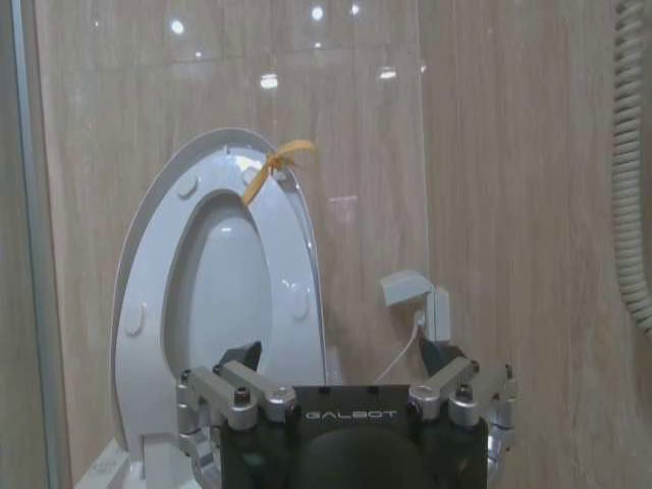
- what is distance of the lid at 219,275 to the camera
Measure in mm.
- About 670 mm
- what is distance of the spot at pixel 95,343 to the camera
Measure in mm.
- About 959 mm
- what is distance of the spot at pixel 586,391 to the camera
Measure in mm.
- About 388 mm
